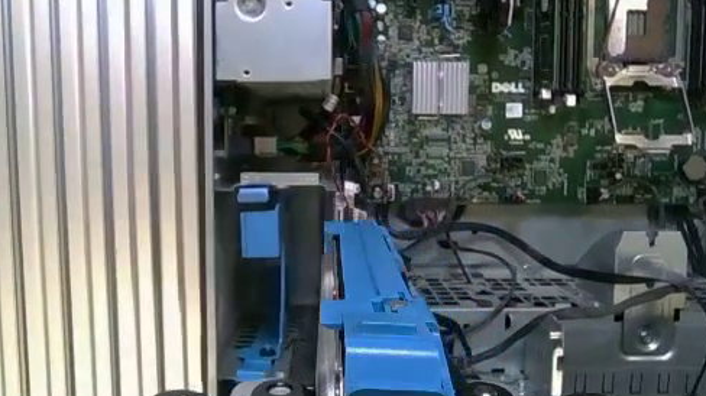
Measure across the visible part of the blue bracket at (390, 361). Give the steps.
True size ≈ 1.8 cm
Edge pixels: (343, 368), (444, 355)
Apparent size = √((444 − 343)² + (368 − 355)²) = 102 px
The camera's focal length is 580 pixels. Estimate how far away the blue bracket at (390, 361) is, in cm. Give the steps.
Depth = focal length × true size / apparent size = 580 × 1.8 / 102 = 10.2 cm
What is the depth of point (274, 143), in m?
0.378
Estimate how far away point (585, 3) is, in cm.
44.9
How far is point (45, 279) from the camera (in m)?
0.495
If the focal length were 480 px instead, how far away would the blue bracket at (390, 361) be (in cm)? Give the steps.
Depth = focal length × true size / apparent size = 480 × 1.8 / 102 = 8.5 cm
